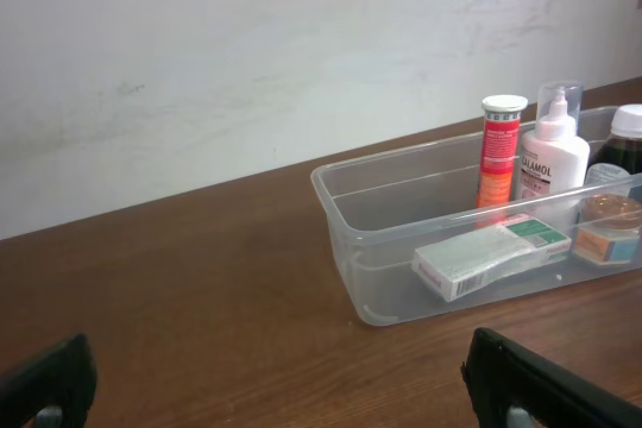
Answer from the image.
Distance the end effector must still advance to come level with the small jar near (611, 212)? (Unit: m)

0.192 m

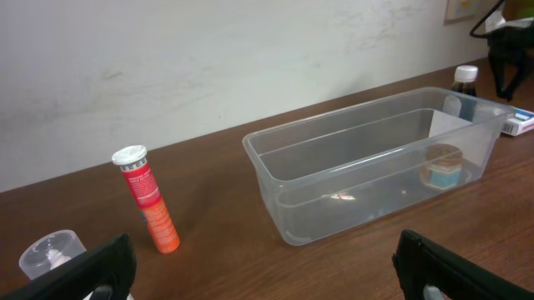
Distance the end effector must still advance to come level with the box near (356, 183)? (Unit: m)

0.177 m

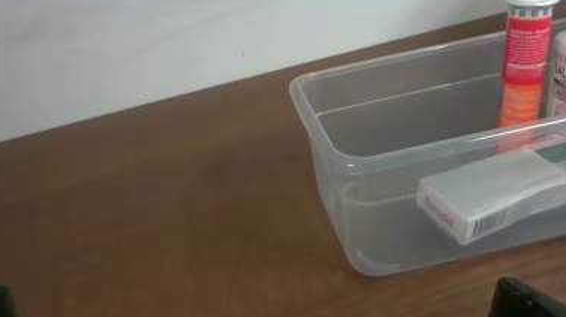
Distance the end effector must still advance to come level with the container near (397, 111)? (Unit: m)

0.295 m

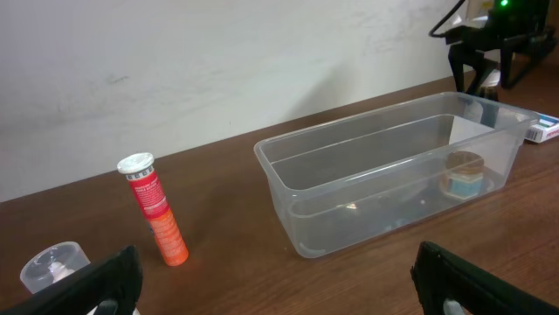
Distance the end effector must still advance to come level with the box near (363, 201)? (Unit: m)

0.174 m

